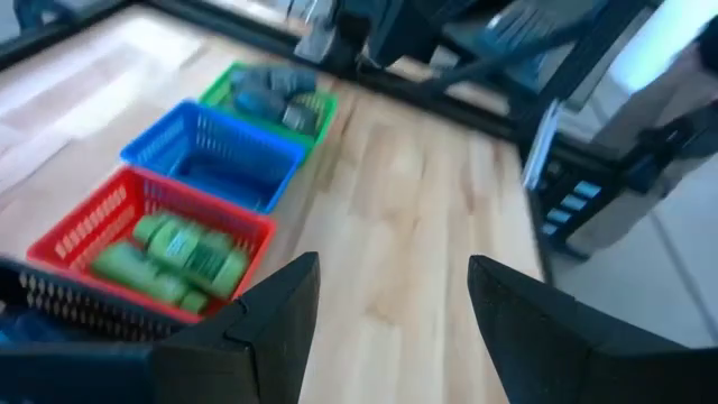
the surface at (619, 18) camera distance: 51 centimetres
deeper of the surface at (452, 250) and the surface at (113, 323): the surface at (452, 250)
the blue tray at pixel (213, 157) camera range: 44 centimetres
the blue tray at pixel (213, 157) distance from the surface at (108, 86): 18 centimetres
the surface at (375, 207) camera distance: 48 centimetres
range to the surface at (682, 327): 169 centimetres
